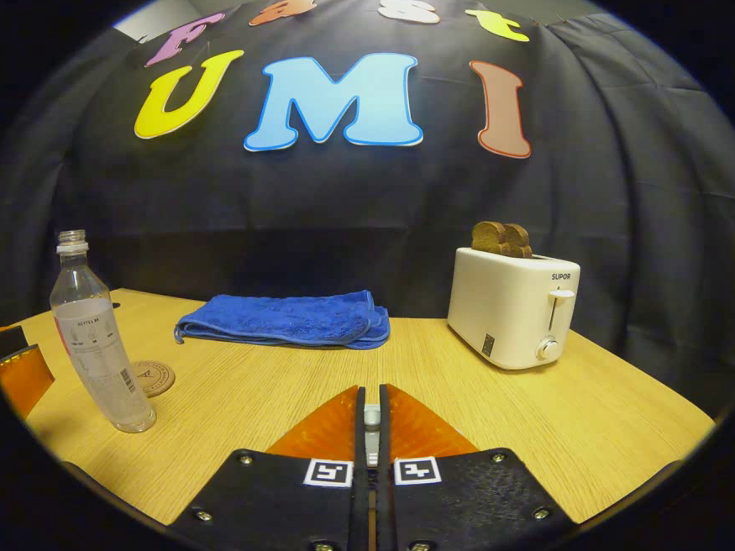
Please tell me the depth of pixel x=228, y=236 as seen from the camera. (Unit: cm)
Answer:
approximately 47.6 centimeters
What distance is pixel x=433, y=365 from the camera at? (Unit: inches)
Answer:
approximately 13.1 inches
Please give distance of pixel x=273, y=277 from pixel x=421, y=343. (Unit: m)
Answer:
approximately 0.311 meters
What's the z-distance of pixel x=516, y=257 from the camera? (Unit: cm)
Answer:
approximately 34.3 centimeters
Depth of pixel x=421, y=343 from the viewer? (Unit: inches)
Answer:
approximately 15.9 inches
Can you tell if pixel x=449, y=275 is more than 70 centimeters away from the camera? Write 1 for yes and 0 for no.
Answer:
0
